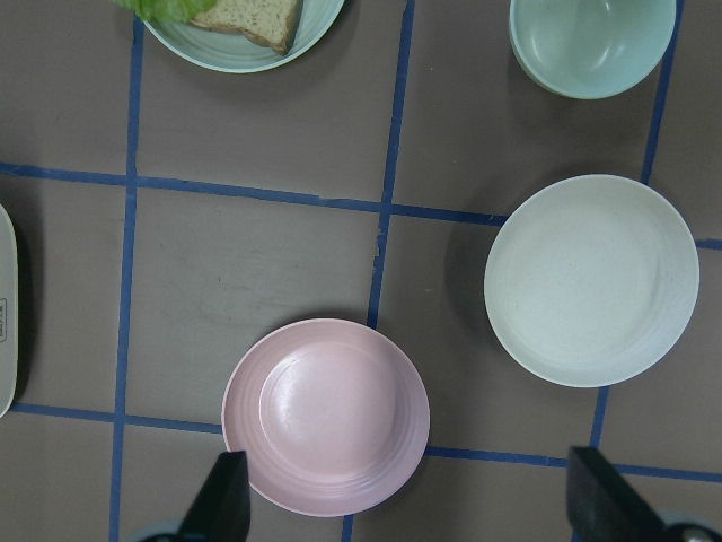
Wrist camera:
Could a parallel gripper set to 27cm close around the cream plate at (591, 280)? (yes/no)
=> yes
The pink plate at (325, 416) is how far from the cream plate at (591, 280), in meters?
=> 0.30m
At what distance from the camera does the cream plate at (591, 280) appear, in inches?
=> 20in
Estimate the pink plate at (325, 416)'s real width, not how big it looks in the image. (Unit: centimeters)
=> 20cm
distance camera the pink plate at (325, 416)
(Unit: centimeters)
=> 53cm
